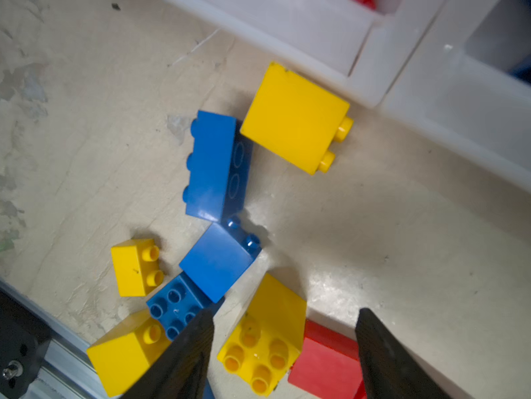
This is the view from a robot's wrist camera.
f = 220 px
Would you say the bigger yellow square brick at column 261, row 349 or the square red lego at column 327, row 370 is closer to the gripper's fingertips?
The bigger yellow square brick.
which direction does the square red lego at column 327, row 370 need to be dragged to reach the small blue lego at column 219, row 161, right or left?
Left.
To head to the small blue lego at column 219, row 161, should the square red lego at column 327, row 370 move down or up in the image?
Up.
